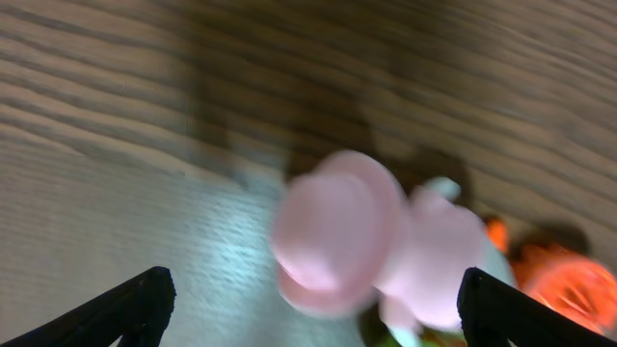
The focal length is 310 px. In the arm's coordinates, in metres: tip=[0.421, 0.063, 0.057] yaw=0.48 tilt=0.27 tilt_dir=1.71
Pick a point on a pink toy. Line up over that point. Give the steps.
Pink toy: at (357, 231)
Spot straight below the gripper: (303, 257)
Gap right in the image ≈ 0.018 m
Gap up in the image ≈ 0.011 m
Image right, in the arm's axes = (cos(yaw), sin(yaw)) = (cos(0.48), sin(0.48)) = (0.887, 0.462)
Image up, in the arm's axes = (-sin(yaw), cos(yaw)) = (-0.462, 0.887)
Move = gap right × image right + gap up × image up = 0.018 × (0.887, 0.462) + 0.011 × (-0.462, 0.887) = (0.011, 0.018) m
New position = tip + move = (0.421, 0.063) + (0.011, 0.018) = (0.432, 0.081) m
Distance to move = √(0.011² + 0.018²) = 0.021 m
Lined up before moving (within 0.02 m)? 0.021 ≥ 0.02, so no
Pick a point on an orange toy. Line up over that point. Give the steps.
Orange toy: at (569, 288)
Spot straight below the gripper: (303, 257)
Gap right in the image ≈ 0.135 m
Gap up in the image ≈ -0.034 m
Image right, in the arm's axes = (cos(yaw), sin(yaw)) = (cos(0.48), sin(0.48)) = (0.887, 0.462)
Image up, in the arm's axes = (-sin(yaw), cos(yaw)) = (-0.462, 0.887)
Move = gap right × image right + gap up × image up = 0.135 × (0.887, 0.462) + (-0.034) × (-0.462, 0.887) = (0.135, 0.032) m
New position = tip + move = (0.421, 0.063) + (0.135, 0.032) = (0.556, 0.095) m
Distance to move = √(0.135² + 0.032²) = 0.139 m
Lined up before moving (within 0.02 m)? 0.139 ≥ 0.02, so no
